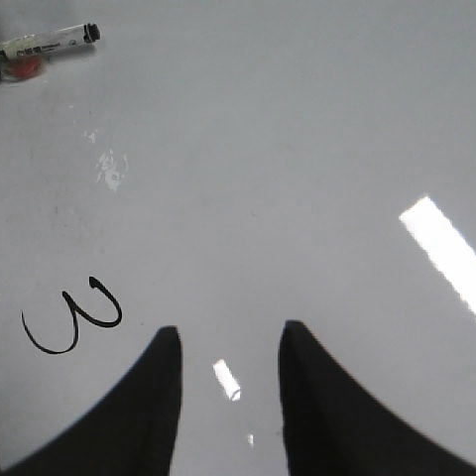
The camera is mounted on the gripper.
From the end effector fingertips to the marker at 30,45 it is 391 millimeters.
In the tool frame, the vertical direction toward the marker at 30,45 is up.
